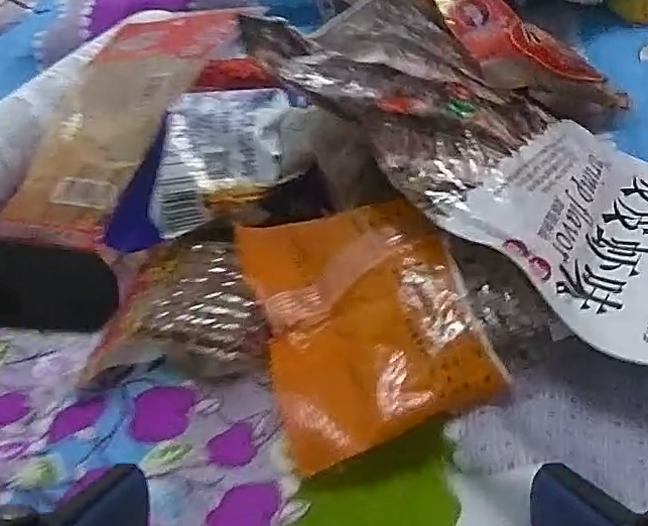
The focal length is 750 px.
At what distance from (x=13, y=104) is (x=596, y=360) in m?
0.327

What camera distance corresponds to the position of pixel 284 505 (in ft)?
0.610

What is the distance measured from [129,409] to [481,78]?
164 mm

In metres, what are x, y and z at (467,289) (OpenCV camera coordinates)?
(0.038, 0.007, 0.196)

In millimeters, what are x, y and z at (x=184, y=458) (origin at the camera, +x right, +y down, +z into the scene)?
(-40, 56, 208)

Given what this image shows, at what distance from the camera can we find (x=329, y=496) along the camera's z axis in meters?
0.185

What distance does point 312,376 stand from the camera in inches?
7.72

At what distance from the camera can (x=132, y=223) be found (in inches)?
11.53

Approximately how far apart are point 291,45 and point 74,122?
171 millimetres

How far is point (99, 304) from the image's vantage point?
0.503 ft

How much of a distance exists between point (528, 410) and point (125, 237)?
0.174 meters

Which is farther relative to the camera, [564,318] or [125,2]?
[125,2]

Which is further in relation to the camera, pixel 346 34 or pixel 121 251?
pixel 121 251

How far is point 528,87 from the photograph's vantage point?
0.264 metres

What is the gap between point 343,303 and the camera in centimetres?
20.6

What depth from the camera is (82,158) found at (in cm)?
33.6

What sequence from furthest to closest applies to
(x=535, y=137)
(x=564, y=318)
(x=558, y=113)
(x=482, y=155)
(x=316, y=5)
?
(x=316, y=5) → (x=558, y=113) → (x=535, y=137) → (x=482, y=155) → (x=564, y=318)

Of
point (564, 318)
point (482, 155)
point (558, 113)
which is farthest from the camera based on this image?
point (558, 113)

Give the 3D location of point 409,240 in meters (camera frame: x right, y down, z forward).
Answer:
(0.024, -0.006, 0.210)

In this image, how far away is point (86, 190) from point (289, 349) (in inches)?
6.38

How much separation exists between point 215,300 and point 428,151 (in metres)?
0.090

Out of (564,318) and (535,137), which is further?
(535,137)

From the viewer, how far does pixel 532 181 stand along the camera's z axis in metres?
0.221
